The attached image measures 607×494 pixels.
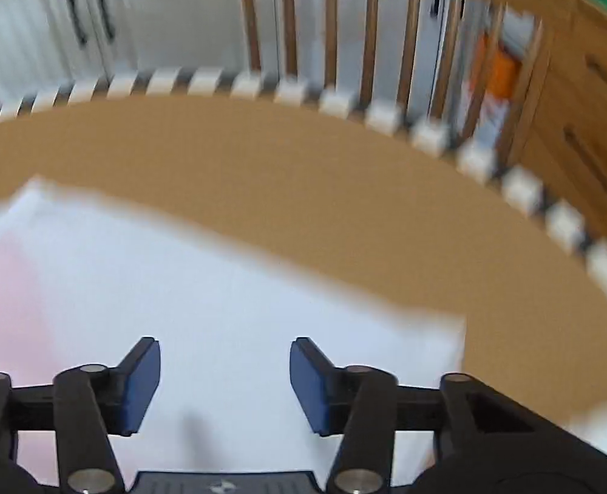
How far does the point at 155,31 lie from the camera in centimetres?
95.8

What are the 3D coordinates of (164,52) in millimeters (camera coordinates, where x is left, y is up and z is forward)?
(330, 481, 1005)

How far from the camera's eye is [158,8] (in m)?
0.919

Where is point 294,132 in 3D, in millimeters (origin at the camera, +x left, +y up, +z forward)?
(7, 97, 377)

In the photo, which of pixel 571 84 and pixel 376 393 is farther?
pixel 571 84

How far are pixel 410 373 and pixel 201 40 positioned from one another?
3.306 ft

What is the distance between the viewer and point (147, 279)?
0.855ft

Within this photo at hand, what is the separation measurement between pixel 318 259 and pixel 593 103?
673 millimetres

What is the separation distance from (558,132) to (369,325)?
28.99 inches

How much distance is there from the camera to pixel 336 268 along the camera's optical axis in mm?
283

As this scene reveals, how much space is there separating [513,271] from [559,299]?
0.127 ft

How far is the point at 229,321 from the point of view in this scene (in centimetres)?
24.5

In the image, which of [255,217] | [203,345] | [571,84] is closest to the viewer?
[203,345]

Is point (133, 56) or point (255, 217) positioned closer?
point (255, 217)

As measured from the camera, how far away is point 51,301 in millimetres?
242

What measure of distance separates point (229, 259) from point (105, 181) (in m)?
0.138

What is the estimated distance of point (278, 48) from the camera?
3.475 feet

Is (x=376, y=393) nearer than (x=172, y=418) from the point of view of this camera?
Yes

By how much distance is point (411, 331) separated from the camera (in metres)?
0.248

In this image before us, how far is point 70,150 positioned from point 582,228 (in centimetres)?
44.1

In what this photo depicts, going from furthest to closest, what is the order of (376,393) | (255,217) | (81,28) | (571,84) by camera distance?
(81,28)
(571,84)
(255,217)
(376,393)

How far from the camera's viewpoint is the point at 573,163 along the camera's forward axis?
2.394ft

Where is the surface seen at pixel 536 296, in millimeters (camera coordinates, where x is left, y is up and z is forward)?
(-156, -33, 271)
